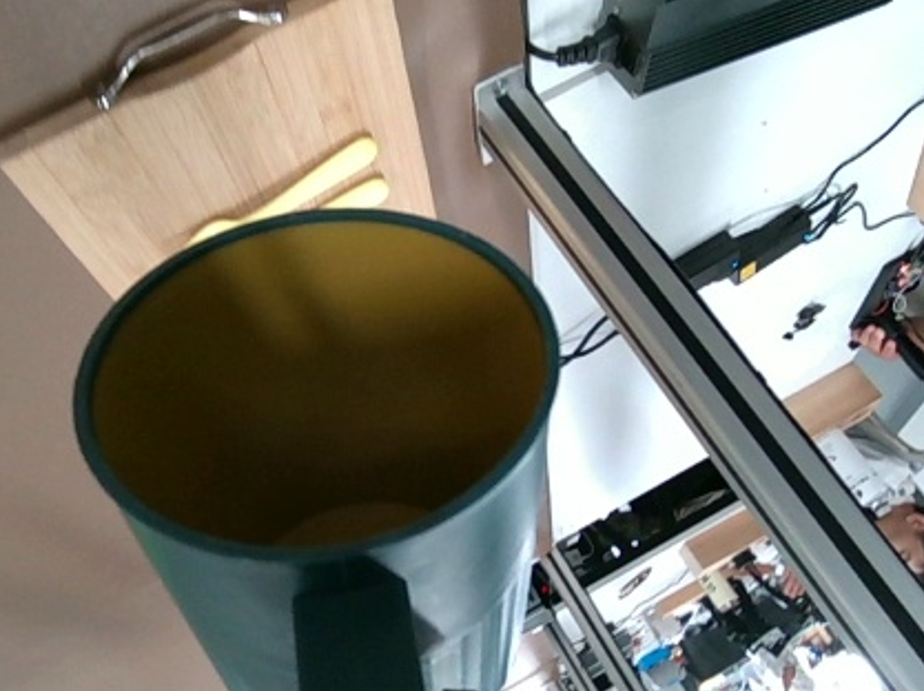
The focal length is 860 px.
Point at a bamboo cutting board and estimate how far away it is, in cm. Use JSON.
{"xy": [222, 127], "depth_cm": 50.9}
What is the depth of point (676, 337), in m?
0.522
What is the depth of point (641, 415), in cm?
136.6
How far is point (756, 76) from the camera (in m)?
0.769
